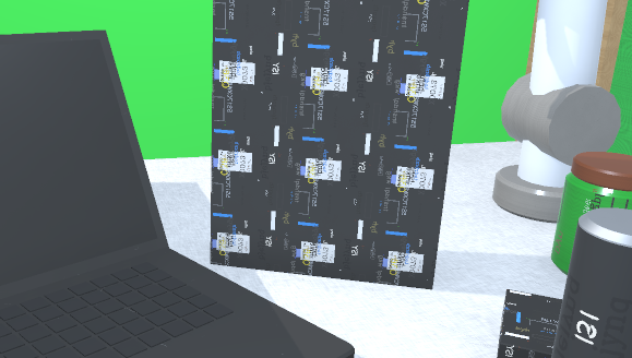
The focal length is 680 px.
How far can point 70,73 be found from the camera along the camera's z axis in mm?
576

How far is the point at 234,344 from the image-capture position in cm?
46.2

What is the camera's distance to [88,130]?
1.893 feet

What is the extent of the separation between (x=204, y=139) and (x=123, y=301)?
48.7cm

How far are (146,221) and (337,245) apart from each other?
169 mm

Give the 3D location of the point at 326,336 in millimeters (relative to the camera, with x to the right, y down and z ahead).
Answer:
(8, 111, 480)

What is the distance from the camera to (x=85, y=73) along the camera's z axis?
23.07 inches

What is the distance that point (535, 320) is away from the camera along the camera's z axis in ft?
1.611

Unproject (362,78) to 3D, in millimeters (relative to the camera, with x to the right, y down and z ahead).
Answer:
(37, -79, 538)

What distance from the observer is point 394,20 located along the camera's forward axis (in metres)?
0.522

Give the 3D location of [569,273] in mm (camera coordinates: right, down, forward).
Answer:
(145, 54, 398)

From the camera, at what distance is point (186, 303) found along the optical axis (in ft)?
1.668

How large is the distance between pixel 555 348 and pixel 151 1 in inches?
26.71

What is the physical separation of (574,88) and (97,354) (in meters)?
0.539

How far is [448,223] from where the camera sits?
739mm

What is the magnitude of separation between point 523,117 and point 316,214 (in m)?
0.310

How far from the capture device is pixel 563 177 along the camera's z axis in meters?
0.763
